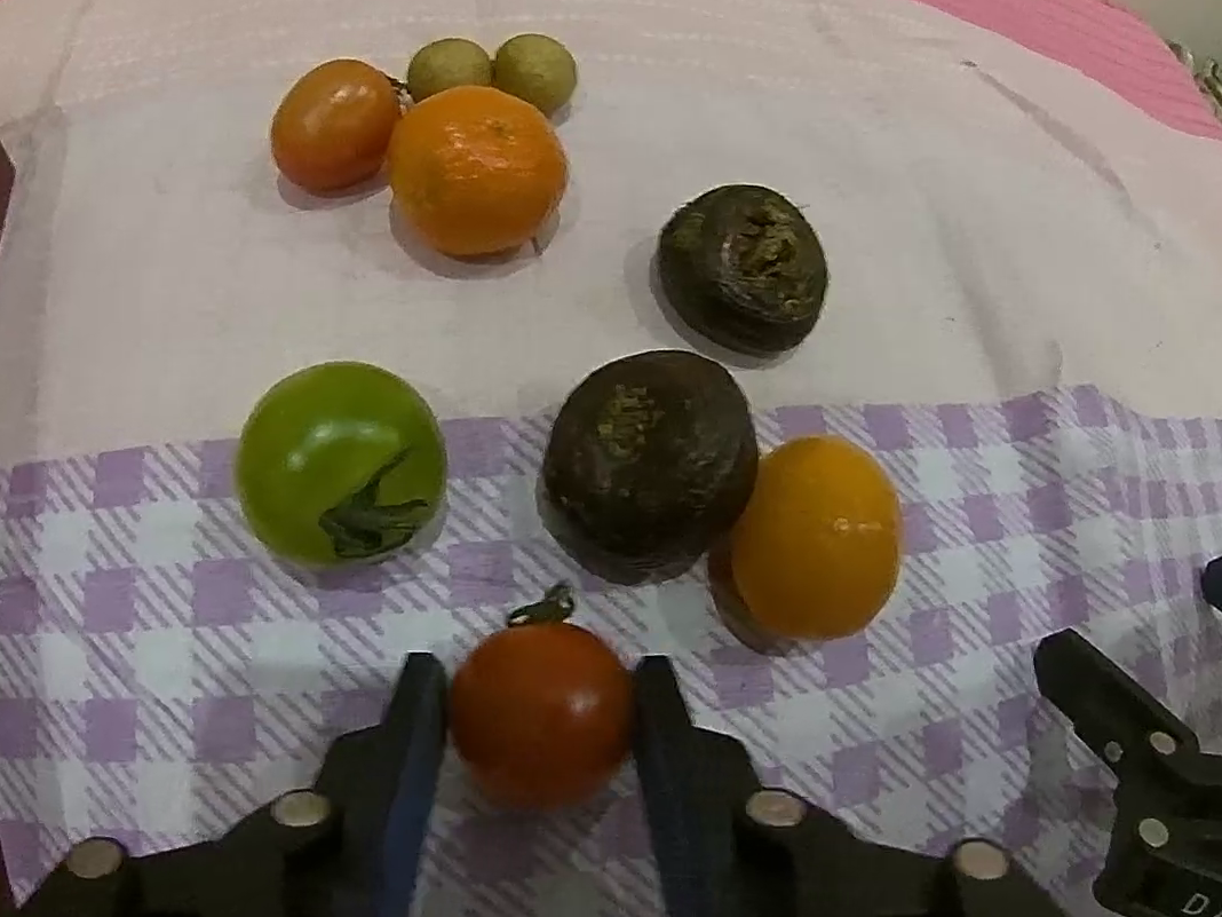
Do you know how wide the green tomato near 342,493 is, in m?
0.036 m wide.

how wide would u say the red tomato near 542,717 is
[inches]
The red tomato near 542,717: about 1.2 in.

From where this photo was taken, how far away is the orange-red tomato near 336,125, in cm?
Roughly 14.5 cm.

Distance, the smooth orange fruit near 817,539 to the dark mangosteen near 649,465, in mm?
Around 33 mm.

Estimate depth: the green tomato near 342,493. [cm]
It's roughly 10.9 cm from the lens.

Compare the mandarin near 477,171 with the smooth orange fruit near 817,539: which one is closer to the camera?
Closer: the smooth orange fruit

